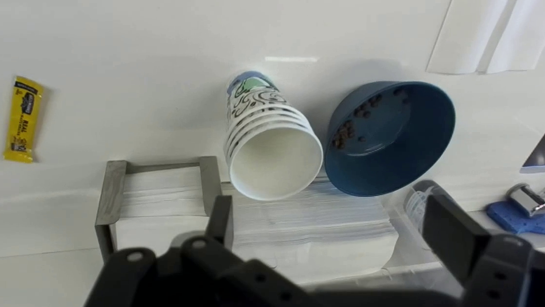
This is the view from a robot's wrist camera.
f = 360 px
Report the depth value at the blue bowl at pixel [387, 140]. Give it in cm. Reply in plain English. Estimated at 53.6 cm.
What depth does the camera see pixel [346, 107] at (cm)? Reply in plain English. 44.0 cm.
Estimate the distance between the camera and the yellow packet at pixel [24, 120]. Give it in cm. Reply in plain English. 38.6 cm from the camera.
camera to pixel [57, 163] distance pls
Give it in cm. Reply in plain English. Close to 43.5 cm.
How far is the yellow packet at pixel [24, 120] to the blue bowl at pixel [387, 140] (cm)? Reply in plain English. About 46.7 cm, straight-line.
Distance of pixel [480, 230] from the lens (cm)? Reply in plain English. Roughly 12.8 cm from the viewpoint.
